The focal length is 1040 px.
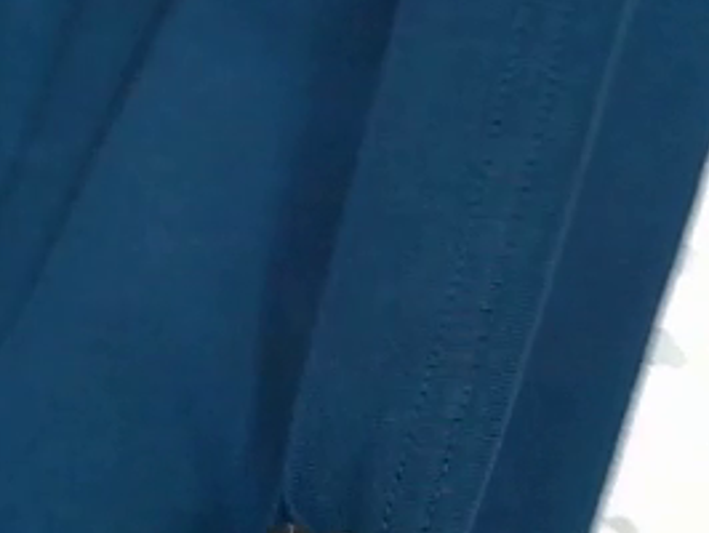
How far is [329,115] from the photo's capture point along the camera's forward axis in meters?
0.210

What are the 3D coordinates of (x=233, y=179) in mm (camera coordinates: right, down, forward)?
(-23, -16, 206)

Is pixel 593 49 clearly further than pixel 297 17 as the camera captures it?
No

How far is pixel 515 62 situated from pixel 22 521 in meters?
0.115

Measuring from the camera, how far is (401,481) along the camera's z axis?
0.491 ft

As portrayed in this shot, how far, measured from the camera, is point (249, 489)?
0.597 ft

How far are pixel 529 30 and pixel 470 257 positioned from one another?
3.5cm

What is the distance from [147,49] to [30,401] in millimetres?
80

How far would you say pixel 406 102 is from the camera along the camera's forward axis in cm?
15.8

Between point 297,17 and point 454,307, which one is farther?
point 297,17

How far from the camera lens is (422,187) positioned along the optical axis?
15.6 cm

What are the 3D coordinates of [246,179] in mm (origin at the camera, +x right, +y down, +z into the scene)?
(-21, -16, 206)

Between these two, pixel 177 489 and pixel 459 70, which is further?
pixel 177 489

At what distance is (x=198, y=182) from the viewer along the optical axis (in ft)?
0.675

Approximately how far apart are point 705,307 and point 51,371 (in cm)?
15.6

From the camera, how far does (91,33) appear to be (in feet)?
0.748

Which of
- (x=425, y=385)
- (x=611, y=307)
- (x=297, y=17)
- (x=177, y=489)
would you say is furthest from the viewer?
(x=611, y=307)

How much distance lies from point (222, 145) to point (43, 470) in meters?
0.071

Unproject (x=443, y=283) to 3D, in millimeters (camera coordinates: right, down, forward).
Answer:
(13, 3, 154)

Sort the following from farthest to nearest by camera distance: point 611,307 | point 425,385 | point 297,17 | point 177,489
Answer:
point 611,307, point 297,17, point 177,489, point 425,385

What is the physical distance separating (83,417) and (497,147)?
0.293 feet

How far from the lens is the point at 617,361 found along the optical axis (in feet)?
0.769

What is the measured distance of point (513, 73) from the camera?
6.22 inches
